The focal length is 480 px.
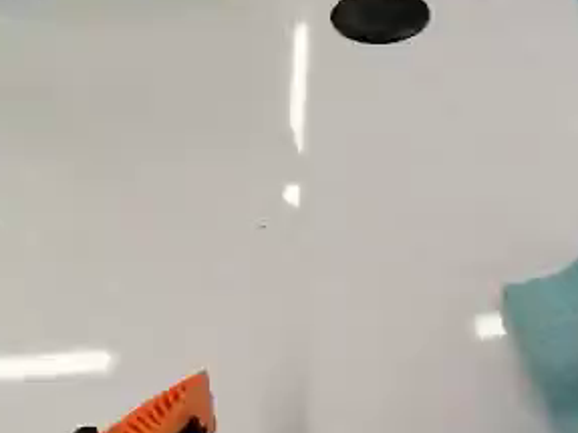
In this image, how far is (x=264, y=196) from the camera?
337 millimetres

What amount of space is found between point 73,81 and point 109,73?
0.027m

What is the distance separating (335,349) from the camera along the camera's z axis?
25.7cm

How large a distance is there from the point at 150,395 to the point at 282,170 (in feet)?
0.553

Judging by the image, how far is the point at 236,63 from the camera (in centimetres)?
44.0

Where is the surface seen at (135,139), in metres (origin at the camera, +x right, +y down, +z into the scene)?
(-0.106, -0.053, 0.392)

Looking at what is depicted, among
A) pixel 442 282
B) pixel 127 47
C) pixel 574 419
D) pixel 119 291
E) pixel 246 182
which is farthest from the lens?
pixel 127 47

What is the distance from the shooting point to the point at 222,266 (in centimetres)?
30.6

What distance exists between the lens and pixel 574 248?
0.266m

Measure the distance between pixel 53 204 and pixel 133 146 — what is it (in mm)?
67

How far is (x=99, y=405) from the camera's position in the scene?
26.1 cm

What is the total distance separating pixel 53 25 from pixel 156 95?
0.479ft

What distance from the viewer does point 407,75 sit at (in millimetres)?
397

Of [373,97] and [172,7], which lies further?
[172,7]

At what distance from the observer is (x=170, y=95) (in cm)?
42.2

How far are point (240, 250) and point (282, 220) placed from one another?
1.32 inches

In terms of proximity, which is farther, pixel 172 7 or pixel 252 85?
pixel 172 7

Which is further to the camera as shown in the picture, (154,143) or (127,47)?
(127,47)

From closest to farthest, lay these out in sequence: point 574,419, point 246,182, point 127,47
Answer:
point 574,419 < point 246,182 < point 127,47

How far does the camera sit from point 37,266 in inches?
12.83

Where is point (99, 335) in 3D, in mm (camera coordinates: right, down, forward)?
(-102, 67, 289)

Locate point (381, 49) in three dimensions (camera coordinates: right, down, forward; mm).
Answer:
(81, -142, 425)

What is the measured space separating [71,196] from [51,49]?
0.178 metres
